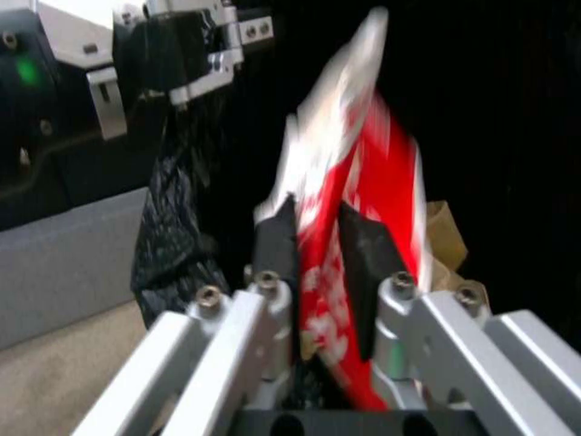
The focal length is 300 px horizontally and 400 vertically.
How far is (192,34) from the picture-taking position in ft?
0.55

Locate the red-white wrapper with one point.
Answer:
(357, 206)

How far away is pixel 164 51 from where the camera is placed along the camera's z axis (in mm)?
162
